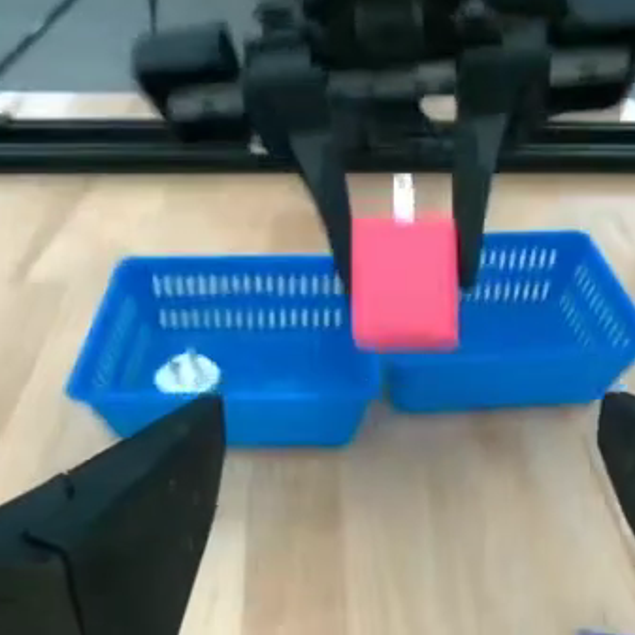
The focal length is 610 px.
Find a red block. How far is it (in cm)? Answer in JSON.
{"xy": [406, 251], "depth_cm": 18.8}
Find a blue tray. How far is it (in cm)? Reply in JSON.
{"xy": [556, 330], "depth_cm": 41.1}
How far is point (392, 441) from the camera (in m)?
0.343
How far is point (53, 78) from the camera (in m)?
2.738
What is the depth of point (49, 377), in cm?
37.0
